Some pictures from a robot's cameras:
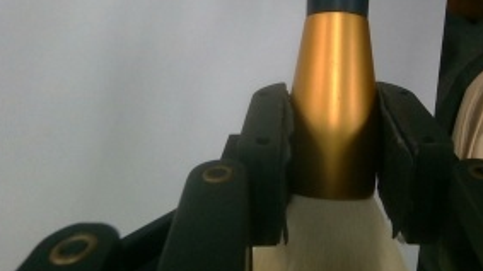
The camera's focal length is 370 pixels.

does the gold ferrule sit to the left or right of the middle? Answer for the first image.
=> right
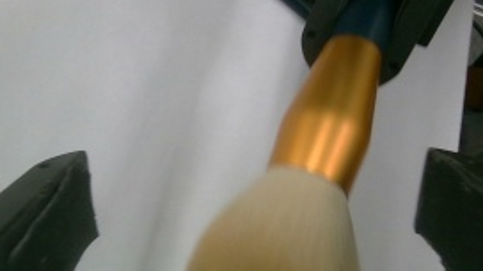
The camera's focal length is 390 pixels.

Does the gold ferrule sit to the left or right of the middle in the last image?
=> right
